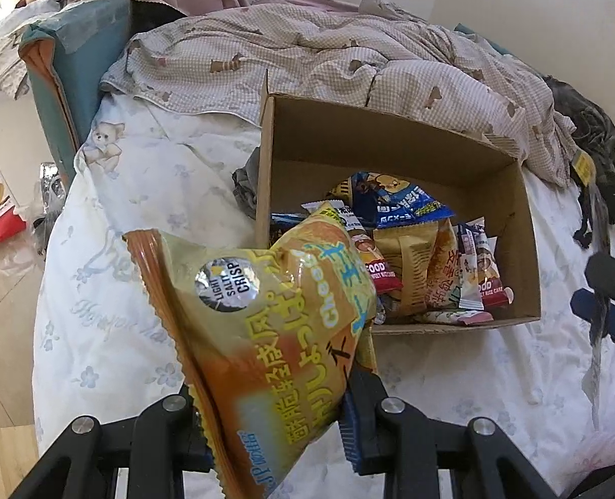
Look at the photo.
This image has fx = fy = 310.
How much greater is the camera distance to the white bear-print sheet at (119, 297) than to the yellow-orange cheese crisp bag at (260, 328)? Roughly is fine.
0.18 meters.

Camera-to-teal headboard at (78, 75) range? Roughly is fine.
0.33 meters.

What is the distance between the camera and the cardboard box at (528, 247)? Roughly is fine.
0.28 meters.

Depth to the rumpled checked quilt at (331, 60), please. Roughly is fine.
0.51 meters.

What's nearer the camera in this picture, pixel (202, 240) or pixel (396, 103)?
Pixel (202, 240).

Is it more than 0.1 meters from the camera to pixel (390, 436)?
No.

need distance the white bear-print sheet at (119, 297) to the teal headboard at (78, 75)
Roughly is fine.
0.38 meters.

